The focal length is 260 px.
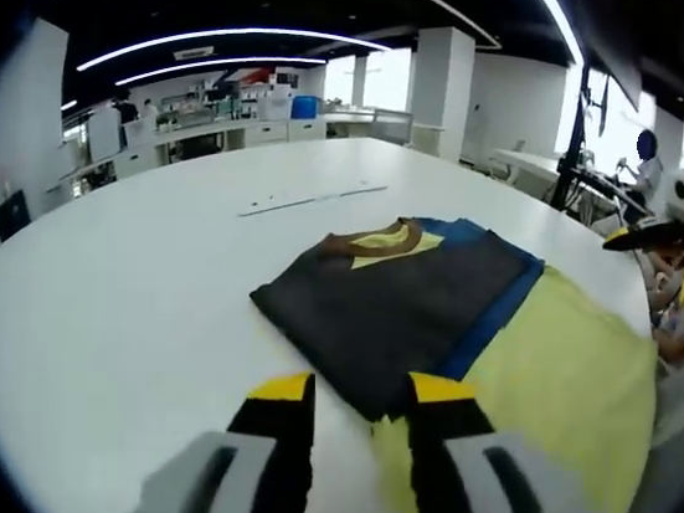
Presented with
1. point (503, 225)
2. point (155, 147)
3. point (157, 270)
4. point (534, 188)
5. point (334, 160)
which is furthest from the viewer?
point (534, 188)

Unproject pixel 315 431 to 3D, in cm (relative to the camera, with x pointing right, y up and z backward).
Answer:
(-1.8, -10.7, -13.4)

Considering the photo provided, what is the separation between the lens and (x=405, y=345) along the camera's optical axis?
0.182m

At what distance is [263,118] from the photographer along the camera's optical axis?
2.179 m

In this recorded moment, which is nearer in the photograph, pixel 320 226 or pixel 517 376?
pixel 517 376

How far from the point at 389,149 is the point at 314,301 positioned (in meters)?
0.833

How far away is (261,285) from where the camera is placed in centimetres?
24.9

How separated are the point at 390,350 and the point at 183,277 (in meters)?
0.227

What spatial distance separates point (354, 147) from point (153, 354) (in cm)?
89.4

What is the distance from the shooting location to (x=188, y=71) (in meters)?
4.234

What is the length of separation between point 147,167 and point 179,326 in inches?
83.12

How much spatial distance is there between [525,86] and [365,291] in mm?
5253

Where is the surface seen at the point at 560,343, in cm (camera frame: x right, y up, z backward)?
(21.7, -8.5, -18.2)

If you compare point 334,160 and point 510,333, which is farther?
point 334,160

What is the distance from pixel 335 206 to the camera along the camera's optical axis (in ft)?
1.375

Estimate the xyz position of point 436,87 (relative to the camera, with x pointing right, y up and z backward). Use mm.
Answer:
(1529, 2857, -3516)

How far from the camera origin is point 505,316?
21.4 centimetres

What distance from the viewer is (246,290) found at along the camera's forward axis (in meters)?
0.242

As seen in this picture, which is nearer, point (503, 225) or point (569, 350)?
point (569, 350)

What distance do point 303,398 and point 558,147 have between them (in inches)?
197.56

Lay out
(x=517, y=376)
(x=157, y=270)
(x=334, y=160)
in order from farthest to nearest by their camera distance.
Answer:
(x=334, y=160) > (x=157, y=270) > (x=517, y=376)

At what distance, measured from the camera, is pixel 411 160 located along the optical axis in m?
0.774

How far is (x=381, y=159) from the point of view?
29.34 inches
